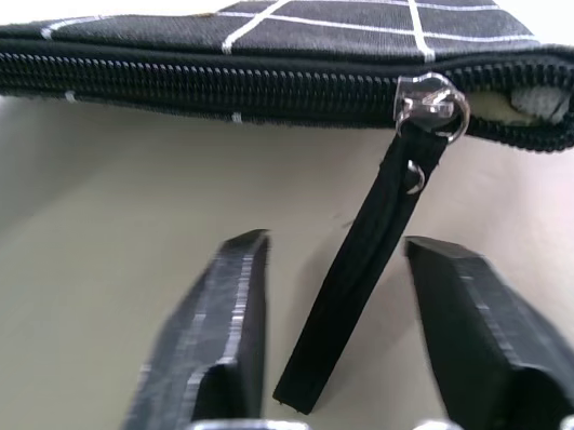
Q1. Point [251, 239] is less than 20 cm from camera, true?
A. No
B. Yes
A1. B.

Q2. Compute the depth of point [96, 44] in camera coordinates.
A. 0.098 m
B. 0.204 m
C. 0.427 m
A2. A.

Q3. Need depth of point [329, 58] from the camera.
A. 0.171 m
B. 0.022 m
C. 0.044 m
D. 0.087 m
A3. D.

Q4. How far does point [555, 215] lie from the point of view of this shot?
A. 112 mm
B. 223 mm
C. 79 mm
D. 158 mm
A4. A.

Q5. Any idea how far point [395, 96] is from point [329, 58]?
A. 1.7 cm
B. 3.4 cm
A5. A.

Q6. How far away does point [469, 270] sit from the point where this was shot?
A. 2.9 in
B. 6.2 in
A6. A.

